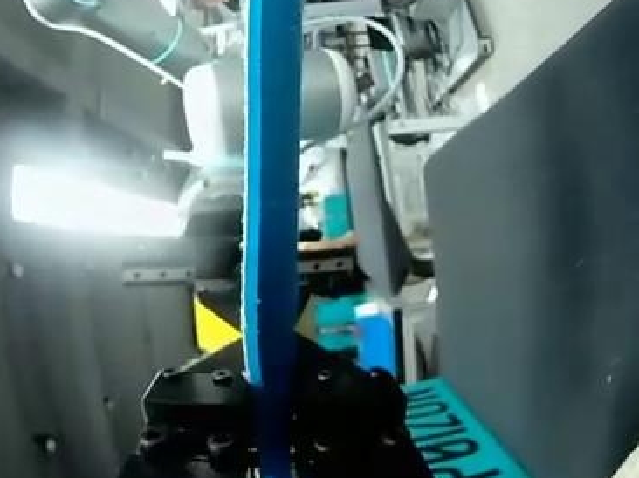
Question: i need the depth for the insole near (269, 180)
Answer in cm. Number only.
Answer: 6.8

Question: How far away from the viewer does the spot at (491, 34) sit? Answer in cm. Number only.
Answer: 139.1

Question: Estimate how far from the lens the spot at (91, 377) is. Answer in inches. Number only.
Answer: 105.8

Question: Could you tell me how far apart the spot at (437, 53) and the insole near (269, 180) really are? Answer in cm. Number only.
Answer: 229.1

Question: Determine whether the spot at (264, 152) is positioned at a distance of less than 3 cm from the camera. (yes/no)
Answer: no

